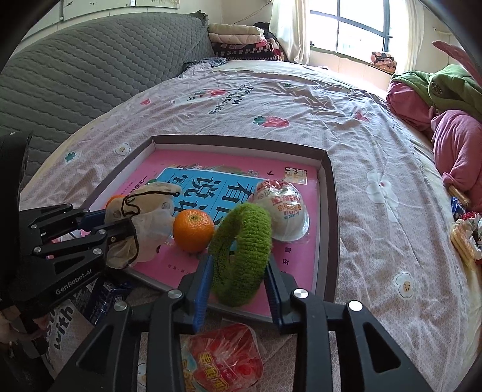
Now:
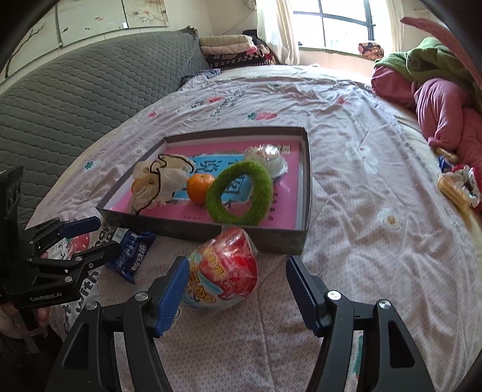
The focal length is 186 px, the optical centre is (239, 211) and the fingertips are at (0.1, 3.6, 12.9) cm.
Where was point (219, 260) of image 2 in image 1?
[221, 374]
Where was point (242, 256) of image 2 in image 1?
[247, 364]
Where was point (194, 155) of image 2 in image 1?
[185, 167]
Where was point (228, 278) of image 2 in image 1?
[231, 390]
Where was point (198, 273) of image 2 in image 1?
[194, 381]
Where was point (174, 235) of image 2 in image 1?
[156, 289]
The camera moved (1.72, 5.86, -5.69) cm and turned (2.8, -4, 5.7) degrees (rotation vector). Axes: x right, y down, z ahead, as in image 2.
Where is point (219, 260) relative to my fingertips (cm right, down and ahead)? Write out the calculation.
Same point in image 1: (221, 374)
Lens distortion: too large to triangulate
Depth by eye ≈ 12.4 cm
Right of the camera = (x - centre x) × depth / focal length = (219 - 239) × 12.4 / 186 = -1.3 cm
Down from the camera = (y - centre y) × depth / focal length = (260 - 211) × 12.4 / 186 = 3.3 cm
Offset = (right, down, depth) - fingertips = (-1.3, 3.3, 12.4) - (0.1, 3.6, 12.9) = (-1.4, -0.3, -0.5) cm
Between the fingers? yes
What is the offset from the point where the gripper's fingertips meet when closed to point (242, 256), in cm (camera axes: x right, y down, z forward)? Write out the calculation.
Same point in image 1: (247, 364)
Lens distortion: too large to triangulate
Depth by eye ≈ 13.3 cm
Right of the camera = (x - centre x) × depth / focal length = (242 - 239) × 13.3 / 186 = 0.2 cm
Down from the camera = (y - centre y) × depth / focal length = (256 - 211) × 13.3 / 186 = 3.2 cm
Offset = (right, down, depth) - fingertips = (0.2, 3.2, 13.3) - (0.1, 3.6, 12.9) = (0.1, -0.4, 0.4) cm
Between the fingers? yes
